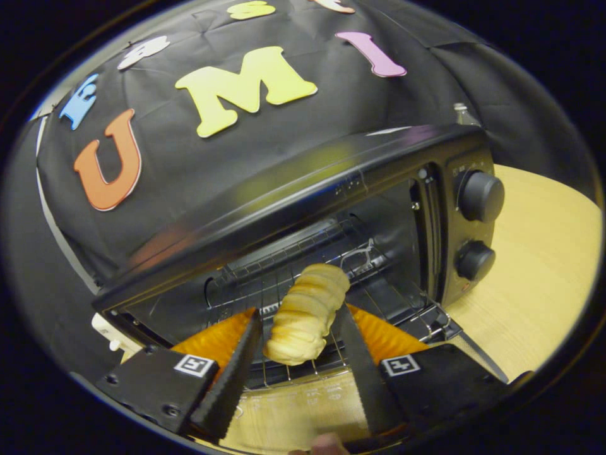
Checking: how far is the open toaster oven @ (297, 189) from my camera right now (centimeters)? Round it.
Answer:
8 cm
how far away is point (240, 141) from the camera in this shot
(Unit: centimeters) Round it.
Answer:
45 cm
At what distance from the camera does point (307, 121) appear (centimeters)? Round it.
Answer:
46 cm
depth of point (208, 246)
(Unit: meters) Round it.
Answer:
0.08 m
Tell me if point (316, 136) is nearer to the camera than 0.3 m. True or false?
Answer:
false
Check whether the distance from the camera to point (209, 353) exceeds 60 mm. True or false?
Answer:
true
